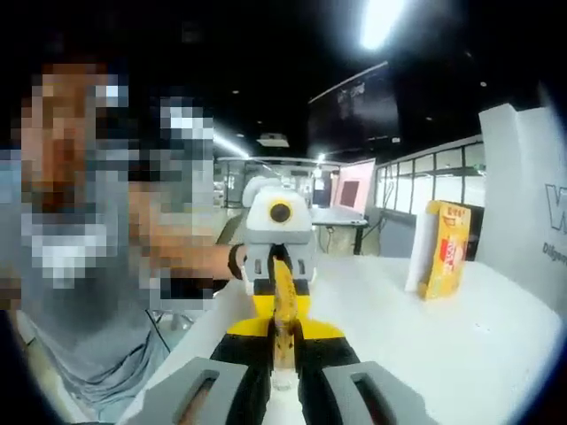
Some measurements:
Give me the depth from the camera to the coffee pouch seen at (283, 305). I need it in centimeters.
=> Approximately 9.4 cm.
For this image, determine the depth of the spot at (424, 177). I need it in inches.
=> It's roughly 128.8 in from the lens.
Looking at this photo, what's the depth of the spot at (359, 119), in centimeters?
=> Estimated at 60.4 cm.
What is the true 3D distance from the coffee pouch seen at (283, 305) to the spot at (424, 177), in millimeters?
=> It comes to 4625 mm.
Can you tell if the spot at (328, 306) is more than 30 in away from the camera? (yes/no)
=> no
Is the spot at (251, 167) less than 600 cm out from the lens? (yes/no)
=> yes
